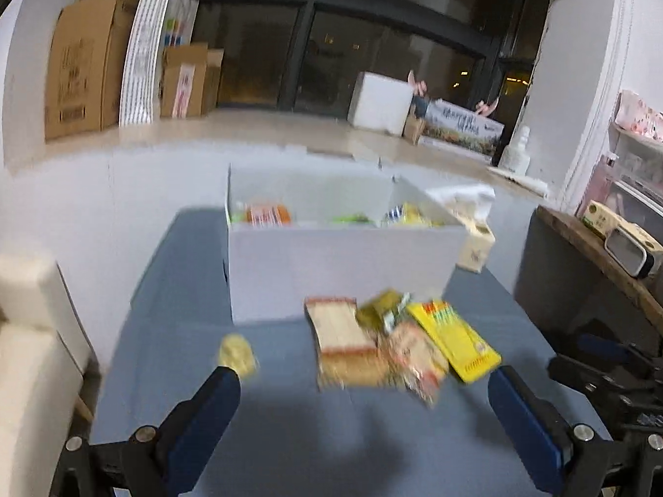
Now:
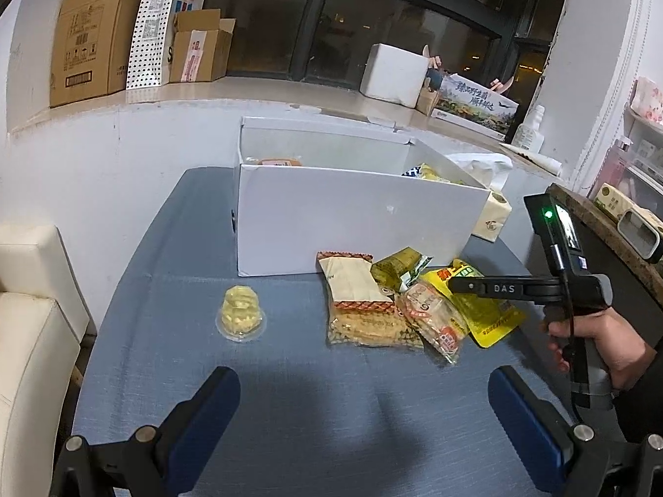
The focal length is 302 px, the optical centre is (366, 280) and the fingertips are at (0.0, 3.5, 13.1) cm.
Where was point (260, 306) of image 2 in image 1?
[253, 355]
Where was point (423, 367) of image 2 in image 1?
[406, 404]
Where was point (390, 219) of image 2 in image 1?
[372, 263]
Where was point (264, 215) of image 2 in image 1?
[254, 268]
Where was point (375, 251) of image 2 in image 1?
[358, 294]
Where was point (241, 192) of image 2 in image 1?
[230, 250]
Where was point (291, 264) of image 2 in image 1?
[281, 307]
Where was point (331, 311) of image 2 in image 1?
[318, 354]
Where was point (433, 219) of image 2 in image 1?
[414, 261]
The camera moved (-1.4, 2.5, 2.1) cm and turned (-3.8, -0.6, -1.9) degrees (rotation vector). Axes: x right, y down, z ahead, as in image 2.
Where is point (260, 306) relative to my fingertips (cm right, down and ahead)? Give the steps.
Same point in image 1: (253, 355)
Lens distortion: too large to triangulate
Depth: about 26.9 cm
Right of the camera: about -9.9 cm
Down from the camera: about 2.4 cm
From the fingertips = (right, down, depth) - fingertips = (-9.9, 2.4, 26.9) - (0.0, 3.5, 13.1) = (-9.9, -1.1, 13.8) cm
Is that point where the fingertips would close? no
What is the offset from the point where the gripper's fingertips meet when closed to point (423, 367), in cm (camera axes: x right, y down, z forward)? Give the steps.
Same point in image 1: (406, 404)
Lens distortion: small
With the camera's turn undone = (406, 404) rotated by (3.8, 0.6, 1.9) degrees = (404, 383)
Parallax in x = 404 - 423 = -19 px
Pixels from centre = 404 - 366 = 38 px
Depth = (focal length * move right - pixels from centre * move ahead) / parallax = (302 * (-1.4) - 38 * 2.1) / (-19) = (-422.8 - 79.8) / (-19) = -502.6 / (-19) = 26.5 cm
Right of the camera: about 5.2 cm
Down from the camera: about 7.9 cm
From the fingertips = (right, down, depth) - fingertips = (5.2, 7.9, 26.5) - (0.0, 3.5, 13.1) = (5.2, 4.4, 13.4) cm
Is that point where the fingertips would close? no
